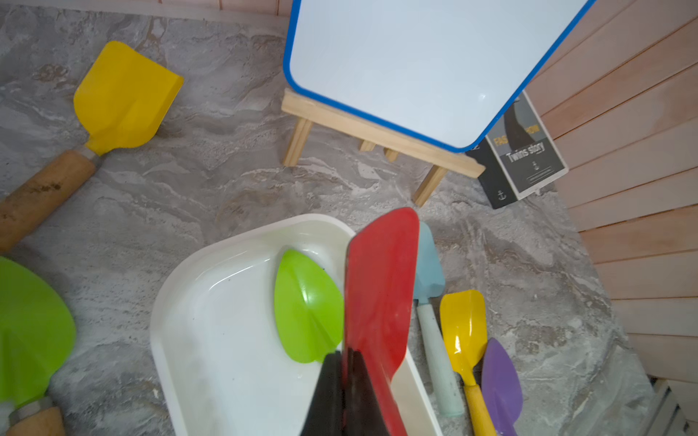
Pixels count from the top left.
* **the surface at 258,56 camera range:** 304 millimetres.
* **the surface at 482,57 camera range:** 201 millimetres.
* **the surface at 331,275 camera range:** 260 millimetres.
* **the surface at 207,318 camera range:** 214 millimetres.
